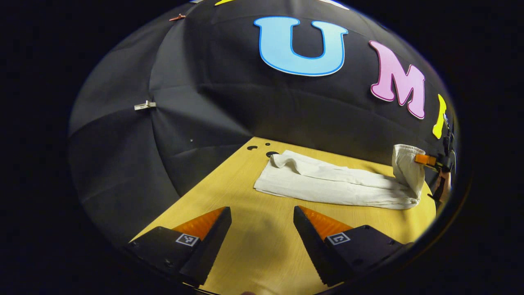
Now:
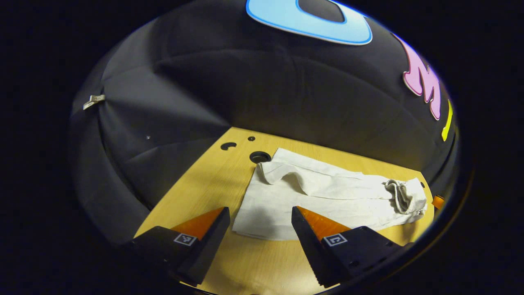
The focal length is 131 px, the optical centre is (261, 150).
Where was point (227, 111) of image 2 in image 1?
[250, 125]
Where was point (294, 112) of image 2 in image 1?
[294, 125]
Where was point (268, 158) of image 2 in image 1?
[278, 154]
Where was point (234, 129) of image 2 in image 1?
[255, 138]
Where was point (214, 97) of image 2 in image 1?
[243, 116]
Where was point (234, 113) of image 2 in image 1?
[255, 126]
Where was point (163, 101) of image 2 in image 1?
[206, 115]
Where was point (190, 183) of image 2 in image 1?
[227, 166]
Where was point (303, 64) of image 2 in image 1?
[297, 94]
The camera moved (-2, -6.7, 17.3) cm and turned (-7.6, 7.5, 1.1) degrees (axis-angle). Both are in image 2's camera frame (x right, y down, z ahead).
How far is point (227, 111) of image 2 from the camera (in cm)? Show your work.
In image 1: (250, 125)
Lens distortion: too large to triangulate
Estimated depth ≈ 34.8 cm
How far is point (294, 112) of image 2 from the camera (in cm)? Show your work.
In image 1: (294, 125)
Lens distortion: too large to triangulate
Estimated depth ≈ 31.4 cm
